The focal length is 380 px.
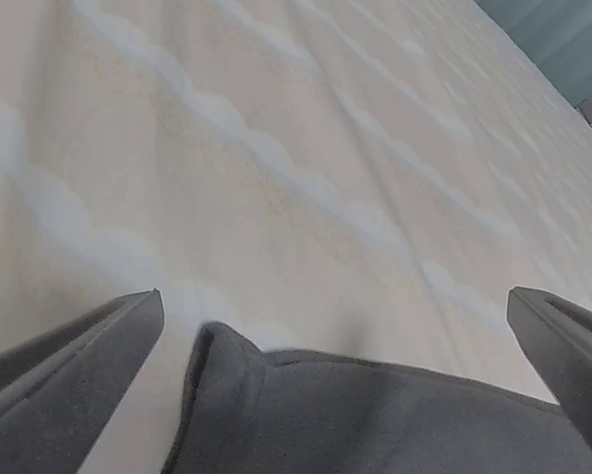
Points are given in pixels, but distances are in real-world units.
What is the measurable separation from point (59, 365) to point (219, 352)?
56mm

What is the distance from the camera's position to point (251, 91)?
0.575 feet

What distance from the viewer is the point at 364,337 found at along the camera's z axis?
0.517ft

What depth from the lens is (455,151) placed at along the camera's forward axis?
10.94 inches

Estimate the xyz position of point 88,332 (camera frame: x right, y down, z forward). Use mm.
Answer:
(-43, 22, 78)

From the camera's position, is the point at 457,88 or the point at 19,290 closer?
the point at 19,290

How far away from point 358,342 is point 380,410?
2.8 cm

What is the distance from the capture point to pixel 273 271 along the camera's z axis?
0.146 meters

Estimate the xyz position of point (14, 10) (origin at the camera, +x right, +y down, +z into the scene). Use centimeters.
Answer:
(-11.5, -7.9, 11.1)

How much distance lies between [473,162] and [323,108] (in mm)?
158

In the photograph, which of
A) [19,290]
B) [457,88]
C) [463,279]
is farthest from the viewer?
[457,88]

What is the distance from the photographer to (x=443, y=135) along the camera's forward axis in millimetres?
278

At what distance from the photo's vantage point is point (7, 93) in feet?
0.342

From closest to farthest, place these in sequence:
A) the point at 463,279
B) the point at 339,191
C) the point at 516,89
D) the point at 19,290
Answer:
the point at 19,290, the point at 339,191, the point at 463,279, the point at 516,89

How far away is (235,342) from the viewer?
0.123 m

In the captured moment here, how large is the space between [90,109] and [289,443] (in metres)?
0.128

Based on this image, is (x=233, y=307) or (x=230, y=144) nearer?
(x=233, y=307)

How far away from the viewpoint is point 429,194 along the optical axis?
22.9cm

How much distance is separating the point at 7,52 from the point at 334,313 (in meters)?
0.158

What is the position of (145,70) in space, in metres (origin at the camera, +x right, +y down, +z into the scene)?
(-0.065, -0.066, 0.142)

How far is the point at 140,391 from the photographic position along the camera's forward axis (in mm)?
105

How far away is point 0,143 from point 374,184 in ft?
0.553

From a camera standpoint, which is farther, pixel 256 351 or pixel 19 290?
pixel 256 351
